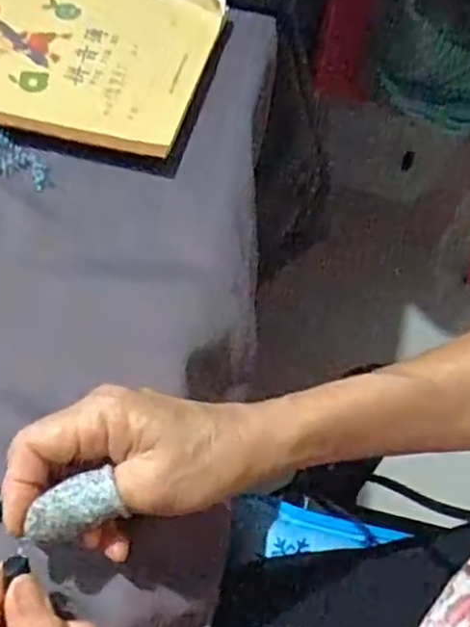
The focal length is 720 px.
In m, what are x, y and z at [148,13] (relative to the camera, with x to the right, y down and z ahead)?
(-0.060, -0.206, 0.518)

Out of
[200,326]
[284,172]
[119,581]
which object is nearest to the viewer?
[119,581]

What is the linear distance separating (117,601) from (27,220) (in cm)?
23.5

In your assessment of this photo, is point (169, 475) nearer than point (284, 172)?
Yes

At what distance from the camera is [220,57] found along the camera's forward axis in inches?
19.90

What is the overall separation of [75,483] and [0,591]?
2.06 inches

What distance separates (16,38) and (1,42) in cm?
1.3

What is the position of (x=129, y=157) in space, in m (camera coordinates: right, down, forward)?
(-0.066, -0.097, 0.463)

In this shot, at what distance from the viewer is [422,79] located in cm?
77.1

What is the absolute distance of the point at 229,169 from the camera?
525mm

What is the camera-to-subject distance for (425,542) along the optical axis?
42.5 centimetres

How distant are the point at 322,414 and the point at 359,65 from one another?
0.538m

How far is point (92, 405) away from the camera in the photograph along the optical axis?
0.308m

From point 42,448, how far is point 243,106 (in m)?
0.311

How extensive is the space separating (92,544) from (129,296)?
0.161 metres

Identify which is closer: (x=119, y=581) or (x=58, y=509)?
(x=58, y=509)

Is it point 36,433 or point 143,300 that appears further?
point 143,300

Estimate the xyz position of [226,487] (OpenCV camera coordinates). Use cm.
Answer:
(-0.4, 7.8, 31.2)

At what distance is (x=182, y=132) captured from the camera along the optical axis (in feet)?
1.542

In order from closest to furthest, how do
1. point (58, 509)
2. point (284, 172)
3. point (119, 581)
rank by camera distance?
point (58, 509)
point (119, 581)
point (284, 172)

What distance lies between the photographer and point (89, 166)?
0.468 meters

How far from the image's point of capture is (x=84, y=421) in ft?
1.000

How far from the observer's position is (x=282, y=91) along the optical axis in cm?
63.4
